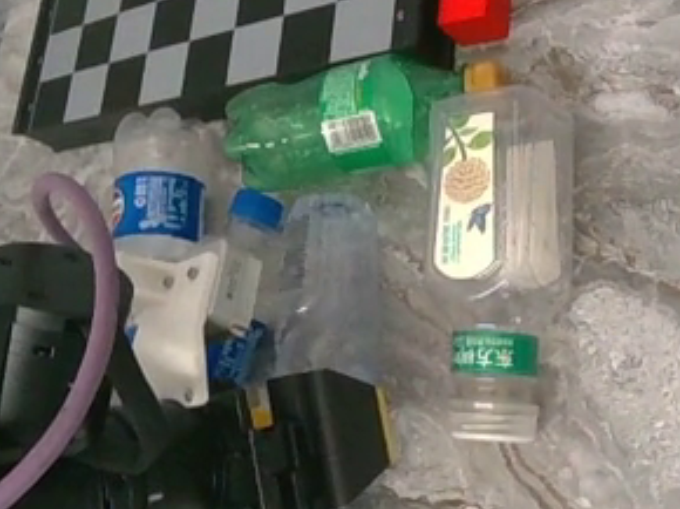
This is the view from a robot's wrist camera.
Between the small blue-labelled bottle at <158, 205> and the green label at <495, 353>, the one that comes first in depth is the green label.
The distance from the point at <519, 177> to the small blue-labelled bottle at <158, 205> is 24 cm.
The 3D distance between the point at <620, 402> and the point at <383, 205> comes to 18 cm.
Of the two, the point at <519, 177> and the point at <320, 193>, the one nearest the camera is the point at <519, 177>.
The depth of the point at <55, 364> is 31 cm.
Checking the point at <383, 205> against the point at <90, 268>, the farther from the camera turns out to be the point at <383, 205>.
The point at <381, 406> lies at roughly 42 cm from the camera.
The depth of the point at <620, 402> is 42 cm.
